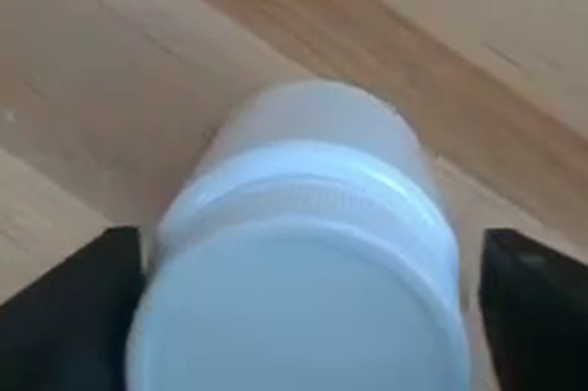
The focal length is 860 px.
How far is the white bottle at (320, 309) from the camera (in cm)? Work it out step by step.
Physical size ≈ 3.1 cm
Edges: (140, 309), (460, 309)
Size in pixels = 460 - 140 = 320 px
Distance from the camera = focal length * physical size / size in pixels = 860 * 3.1 / 320 = 8.3 cm
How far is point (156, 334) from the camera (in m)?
0.084
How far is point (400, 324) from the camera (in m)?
0.082
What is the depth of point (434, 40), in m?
0.145
